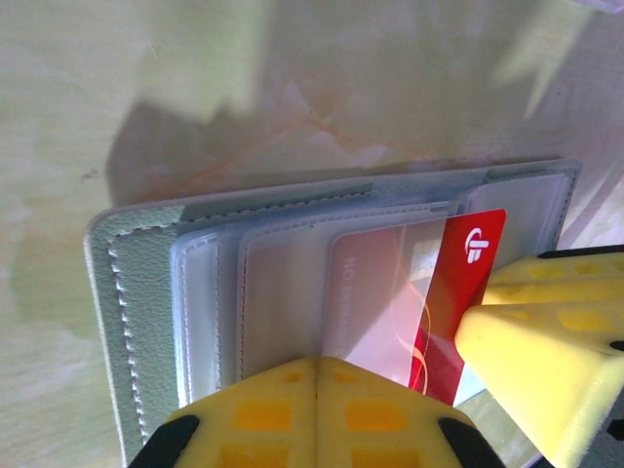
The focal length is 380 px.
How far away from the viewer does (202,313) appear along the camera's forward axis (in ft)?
0.24

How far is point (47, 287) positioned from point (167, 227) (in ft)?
0.07

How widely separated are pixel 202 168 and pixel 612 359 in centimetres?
9.2

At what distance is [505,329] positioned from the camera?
0.10 m

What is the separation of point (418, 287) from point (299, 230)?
0.04 m

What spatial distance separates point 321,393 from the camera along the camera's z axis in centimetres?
7.2

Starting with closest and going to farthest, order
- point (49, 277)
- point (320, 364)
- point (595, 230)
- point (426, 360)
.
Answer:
point (49, 277) < point (320, 364) < point (426, 360) < point (595, 230)

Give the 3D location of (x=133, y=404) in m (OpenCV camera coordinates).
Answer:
(-0.036, 0.034, 0.076)

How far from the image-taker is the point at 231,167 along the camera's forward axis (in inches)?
2.76

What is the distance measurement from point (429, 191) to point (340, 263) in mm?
33

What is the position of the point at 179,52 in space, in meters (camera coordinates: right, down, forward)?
(-0.020, -0.028, 0.058)

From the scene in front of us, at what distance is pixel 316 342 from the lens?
0.296ft

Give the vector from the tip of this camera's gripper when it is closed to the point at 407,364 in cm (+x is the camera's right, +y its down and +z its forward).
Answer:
(2.7, 0.9, 1.8)

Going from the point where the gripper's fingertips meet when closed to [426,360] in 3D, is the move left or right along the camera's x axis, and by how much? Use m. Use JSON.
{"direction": "right", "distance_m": 0.034}

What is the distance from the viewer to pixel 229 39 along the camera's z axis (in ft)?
0.20

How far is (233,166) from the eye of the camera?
2.77 inches

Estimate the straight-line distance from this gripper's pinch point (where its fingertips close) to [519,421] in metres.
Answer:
0.06

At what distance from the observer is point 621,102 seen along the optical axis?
5.84 inches

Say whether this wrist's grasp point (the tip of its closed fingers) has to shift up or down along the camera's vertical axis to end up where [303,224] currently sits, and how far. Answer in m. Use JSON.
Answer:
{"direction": "up", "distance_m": 0.032}

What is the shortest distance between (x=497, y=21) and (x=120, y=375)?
116 mm

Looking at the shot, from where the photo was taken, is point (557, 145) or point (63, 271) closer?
point (63, 271)

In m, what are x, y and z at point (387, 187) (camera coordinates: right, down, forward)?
(0.018, -0.011, 0.093)

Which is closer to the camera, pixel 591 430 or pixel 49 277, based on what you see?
pixel 49 277

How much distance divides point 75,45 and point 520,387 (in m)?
0.12

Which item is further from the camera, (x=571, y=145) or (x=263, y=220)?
(x=571, y=145)

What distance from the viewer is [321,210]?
0.08 meters

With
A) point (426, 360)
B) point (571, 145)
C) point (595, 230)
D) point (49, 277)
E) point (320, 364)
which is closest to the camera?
point (49, 277)
